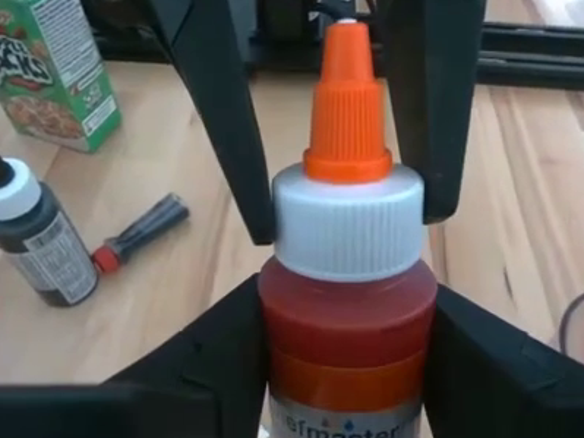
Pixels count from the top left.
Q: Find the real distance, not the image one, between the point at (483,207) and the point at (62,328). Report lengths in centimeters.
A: 28.5 centimeters
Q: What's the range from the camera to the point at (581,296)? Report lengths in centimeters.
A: 29.1 centimeters
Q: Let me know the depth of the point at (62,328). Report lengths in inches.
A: 10.9 inches
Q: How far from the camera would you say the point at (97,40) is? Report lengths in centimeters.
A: 41.8 centimeters
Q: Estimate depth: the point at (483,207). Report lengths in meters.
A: 0.335 meters
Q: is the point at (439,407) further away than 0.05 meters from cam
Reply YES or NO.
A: YES
